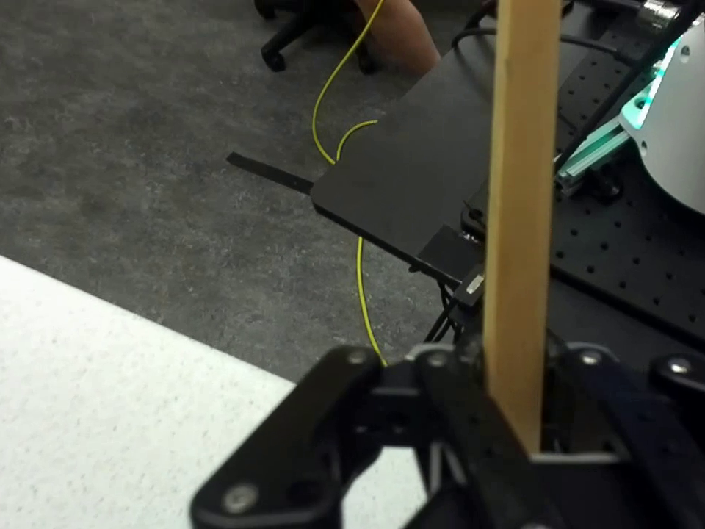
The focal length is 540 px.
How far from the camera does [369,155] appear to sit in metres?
0.511

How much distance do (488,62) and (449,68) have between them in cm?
4.2

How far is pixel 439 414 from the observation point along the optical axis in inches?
4.02

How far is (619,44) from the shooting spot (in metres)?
0.497

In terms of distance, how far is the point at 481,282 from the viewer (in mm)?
367

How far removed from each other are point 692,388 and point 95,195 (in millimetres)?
1762

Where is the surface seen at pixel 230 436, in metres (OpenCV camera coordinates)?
(-0.069, 0.097, 0.312)

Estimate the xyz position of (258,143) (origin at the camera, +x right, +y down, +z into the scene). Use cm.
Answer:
(-28.5, -37.0, 168.0)

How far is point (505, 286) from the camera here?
5.31 inches

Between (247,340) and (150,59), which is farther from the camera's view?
(150,59)

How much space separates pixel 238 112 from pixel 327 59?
1.191 ft

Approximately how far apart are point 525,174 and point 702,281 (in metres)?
0.327

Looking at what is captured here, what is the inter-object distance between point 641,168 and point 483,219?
0.141 meters

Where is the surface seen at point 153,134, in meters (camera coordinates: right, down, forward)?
(-0.624, -0.409, 1.761)

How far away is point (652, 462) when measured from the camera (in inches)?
3.15

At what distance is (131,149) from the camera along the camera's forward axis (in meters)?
1.736

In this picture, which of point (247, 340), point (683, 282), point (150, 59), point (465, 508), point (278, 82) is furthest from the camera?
point (150, 59)

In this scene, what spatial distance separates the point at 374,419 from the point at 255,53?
6.520 ft

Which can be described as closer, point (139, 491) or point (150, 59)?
point (139, 491)

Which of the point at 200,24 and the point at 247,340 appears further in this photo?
the point at 200,24

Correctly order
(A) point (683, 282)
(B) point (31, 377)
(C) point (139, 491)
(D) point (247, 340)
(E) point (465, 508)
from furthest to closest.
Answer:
(D) point (247, 340) → (A) point (683, 282) → (B) point (31, 377) → (C) point (139, 491) → (E) point (465, 508)

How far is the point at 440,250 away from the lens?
1.449 ft

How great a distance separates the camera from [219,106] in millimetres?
1795
